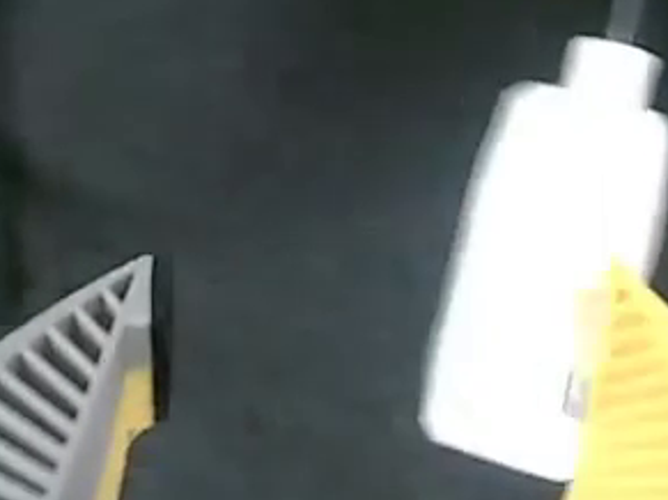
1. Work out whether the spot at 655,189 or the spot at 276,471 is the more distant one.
The spot at 276,471
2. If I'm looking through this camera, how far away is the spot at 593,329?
4.7 inches
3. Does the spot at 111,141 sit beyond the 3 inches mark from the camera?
Yes
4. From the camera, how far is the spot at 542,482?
6.8 inches
